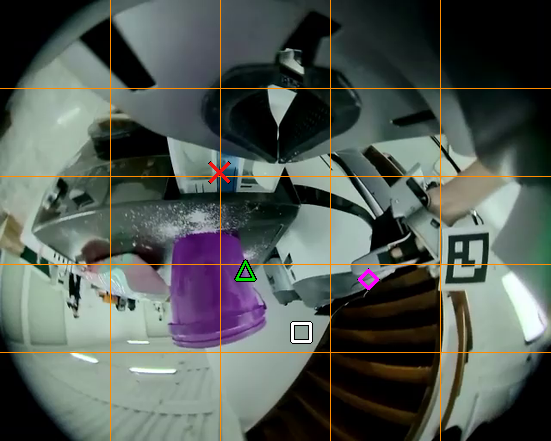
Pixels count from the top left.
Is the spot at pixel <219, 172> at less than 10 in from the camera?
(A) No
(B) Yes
(B) Yes
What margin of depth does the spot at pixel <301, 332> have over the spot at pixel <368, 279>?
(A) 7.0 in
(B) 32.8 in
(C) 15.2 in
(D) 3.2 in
(B) 32.8 in
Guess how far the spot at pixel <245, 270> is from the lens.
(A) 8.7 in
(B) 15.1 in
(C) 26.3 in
(A) 8.7 in
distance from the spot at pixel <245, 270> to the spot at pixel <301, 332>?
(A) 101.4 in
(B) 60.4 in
(B) 60.4 in
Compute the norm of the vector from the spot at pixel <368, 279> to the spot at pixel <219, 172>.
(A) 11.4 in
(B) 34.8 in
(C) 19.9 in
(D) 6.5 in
(C) 19.9 in
